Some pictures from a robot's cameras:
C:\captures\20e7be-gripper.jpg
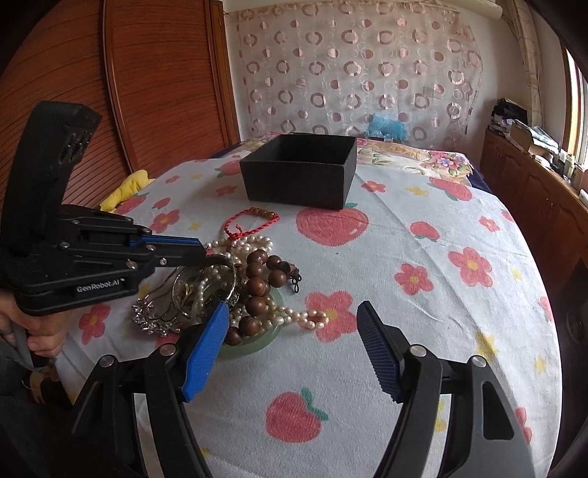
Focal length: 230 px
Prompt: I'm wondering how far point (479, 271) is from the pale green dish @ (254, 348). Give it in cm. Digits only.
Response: 21.6

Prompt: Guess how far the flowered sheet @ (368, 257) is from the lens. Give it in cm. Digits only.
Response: 19.8

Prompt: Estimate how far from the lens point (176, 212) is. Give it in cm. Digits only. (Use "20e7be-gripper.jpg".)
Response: 29.8

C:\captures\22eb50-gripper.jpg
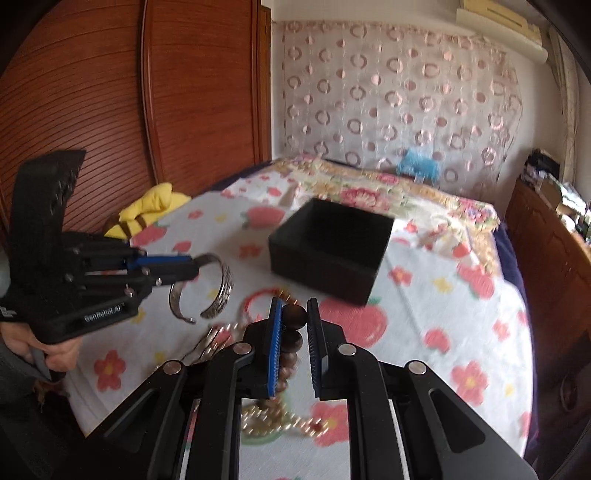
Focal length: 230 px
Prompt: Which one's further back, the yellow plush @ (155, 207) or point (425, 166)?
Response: point (425, 166)

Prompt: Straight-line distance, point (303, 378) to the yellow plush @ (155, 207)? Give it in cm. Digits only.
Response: 64.6

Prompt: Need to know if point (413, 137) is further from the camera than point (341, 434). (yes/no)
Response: yes

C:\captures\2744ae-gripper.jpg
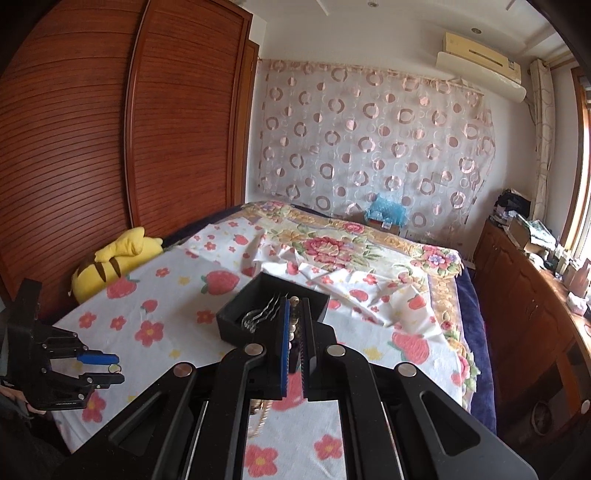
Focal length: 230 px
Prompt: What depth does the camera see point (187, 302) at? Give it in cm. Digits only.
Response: 38.0

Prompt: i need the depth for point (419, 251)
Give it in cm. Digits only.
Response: 122.3

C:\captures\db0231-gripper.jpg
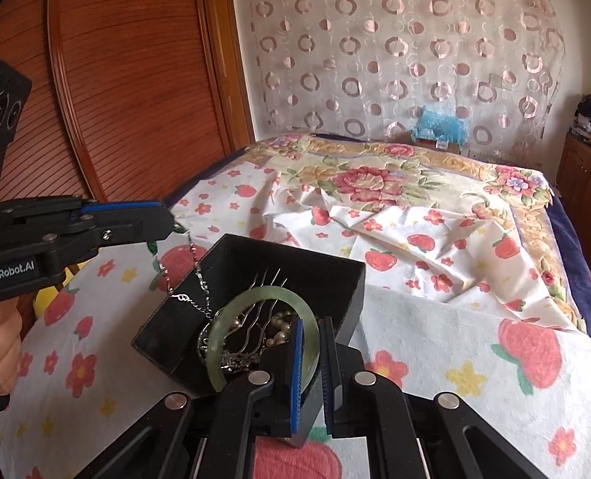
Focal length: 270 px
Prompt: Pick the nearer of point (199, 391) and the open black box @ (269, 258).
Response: point (199, 391)

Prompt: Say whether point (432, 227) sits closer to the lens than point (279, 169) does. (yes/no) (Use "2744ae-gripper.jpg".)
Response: yes

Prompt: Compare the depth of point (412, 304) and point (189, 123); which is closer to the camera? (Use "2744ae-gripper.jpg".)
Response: point (412, 304)

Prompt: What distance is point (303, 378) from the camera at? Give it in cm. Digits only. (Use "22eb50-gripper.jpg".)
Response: 18.6

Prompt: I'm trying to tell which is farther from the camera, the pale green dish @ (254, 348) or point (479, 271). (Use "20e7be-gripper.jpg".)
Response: point (479, 271)

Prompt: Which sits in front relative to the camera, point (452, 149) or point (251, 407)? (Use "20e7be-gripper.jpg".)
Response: point (251, 407)

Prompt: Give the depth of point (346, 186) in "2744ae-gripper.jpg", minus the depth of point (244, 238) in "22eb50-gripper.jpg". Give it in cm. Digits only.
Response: 168.8

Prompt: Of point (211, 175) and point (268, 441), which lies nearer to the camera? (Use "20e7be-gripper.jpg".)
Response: point (268, 441)

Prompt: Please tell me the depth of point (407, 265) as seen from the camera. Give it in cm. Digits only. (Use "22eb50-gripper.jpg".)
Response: 30.2

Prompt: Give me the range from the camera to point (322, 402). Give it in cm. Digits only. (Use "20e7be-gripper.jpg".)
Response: 11.3

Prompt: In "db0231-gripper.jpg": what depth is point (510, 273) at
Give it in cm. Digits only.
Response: 44.6

